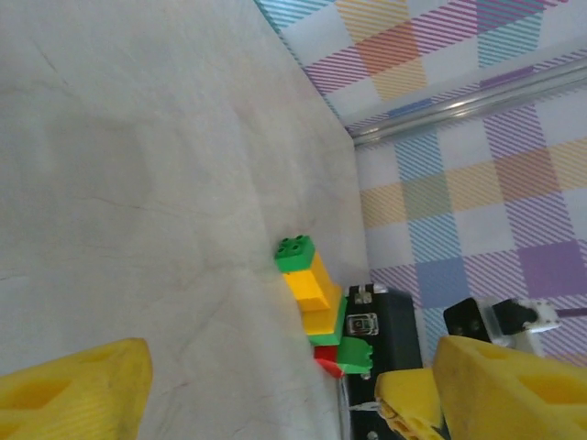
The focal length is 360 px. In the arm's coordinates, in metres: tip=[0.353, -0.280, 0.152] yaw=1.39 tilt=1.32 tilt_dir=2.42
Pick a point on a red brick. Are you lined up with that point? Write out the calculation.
Red brick: at (323, 360)
Where the gripper would land if lowered vertically: (1, 384)
Error right in the picture: about 0.306 m
Error up in the picture: about 0.051 m
Picture right, in the arm's axes = (cos(yaw), sin(yaw)) = (cos(1.39), sin(1.39)) = (0.180, 0.984)
Picture up, in the arm's axes = (-sin(yaw), cos(yaw)) = (-0.984, 0.180)
Move = error right * picture right + error up * picture up = 0.306 * (0.180, 0.984) + 0.051 * (-0.984, 0.180) = (0.005, 0.310) m
Goal = tip + move = (0.353, -0.280) + (0.005, 0.310) = (0.358, 0.030) m
Length of the move = sqrt(0.005^2 + 0.310^2) = 0.310 m
Lined up (within 0.02 m)? 0.310 >= 0.02, so no
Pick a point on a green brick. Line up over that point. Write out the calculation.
Green brick: at (356, 352)
Where the gripper would land if lowered vertically: (1, 384)
Error right in the picture: about 0.325 m
Error up in the picture: about 0.059 m
Picture right, in the arm's axes = (cos(yaw), sin(yaw)) = (cos(1.39), sin(1.39)) = (0.180, 0.984)
Picture up, in the arm's axes = (-sin(yaw), cos(yaw)) = (-0.984, 0.180)
Move = error right * picture right + error up * picture up = 0.325 * (0.180, 0.984) + 0.059 * (-0.984, 0.180) = (0.000, 0.330) m
Goal = tip + move = (0.353, -0.280) + (0.000, 0.330) = (0.353, 0.050) m
Length of the move = sqrt(0.000^2 + 0.330^2) = 0.330 m
Already lined up (within 0.02 m)? 0.330 >= 0.02, so no
